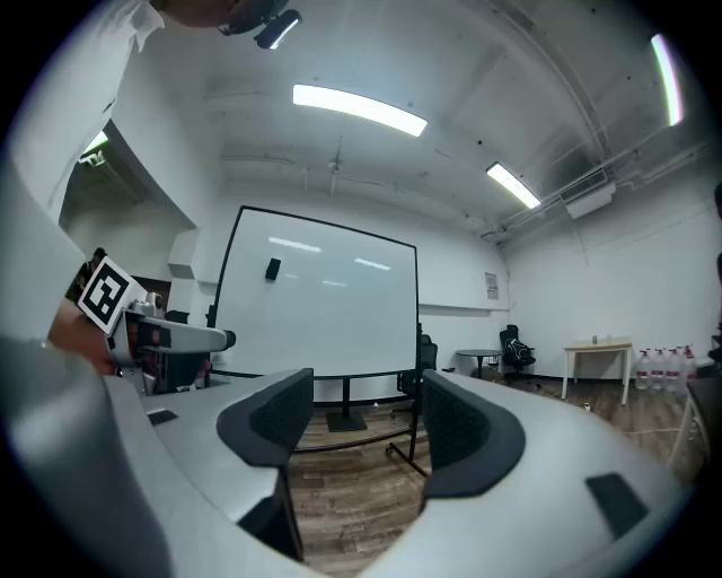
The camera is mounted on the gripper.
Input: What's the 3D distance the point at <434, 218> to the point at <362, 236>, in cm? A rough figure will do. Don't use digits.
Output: Two hundred sixty-four centimetres.
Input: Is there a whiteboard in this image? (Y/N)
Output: Y.
